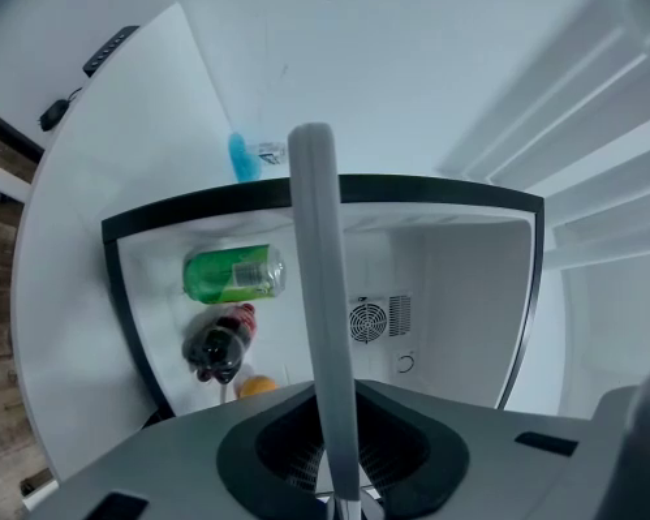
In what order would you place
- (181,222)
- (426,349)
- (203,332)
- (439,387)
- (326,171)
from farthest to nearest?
(426,349) → (439,387) → (203,332) → (181,222) → (326,171)

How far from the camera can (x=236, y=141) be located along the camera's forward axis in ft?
1.742

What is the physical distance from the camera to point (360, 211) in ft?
0.465

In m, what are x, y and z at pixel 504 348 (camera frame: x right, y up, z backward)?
(0.234, -0.110, -0.182)

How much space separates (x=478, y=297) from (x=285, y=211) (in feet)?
0.922

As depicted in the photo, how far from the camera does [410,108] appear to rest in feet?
1.719

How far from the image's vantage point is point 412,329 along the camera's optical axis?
376 millimetres

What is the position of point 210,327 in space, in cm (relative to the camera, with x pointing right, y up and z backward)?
(-13.8, -7.8, -20.9)

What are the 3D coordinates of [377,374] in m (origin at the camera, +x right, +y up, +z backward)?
(0.115, -0.254, -0.382)

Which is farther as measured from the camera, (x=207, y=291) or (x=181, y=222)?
(x=207, y=291)

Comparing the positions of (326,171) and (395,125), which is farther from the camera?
(395,125)

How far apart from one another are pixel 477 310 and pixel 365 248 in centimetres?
21.1

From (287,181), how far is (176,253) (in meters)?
0.161

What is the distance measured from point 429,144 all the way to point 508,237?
683mm

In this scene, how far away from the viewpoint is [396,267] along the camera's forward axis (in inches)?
14.15

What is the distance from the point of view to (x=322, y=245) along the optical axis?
61 mm

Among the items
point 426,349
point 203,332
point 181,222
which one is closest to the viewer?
point 181,222

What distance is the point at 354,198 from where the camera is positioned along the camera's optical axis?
0.139m

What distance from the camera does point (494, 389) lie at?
0.185m

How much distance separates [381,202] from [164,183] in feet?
1.010

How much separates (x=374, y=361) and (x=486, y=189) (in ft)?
1.218

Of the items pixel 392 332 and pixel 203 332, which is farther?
pixel 392 332

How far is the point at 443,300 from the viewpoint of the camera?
0.315m
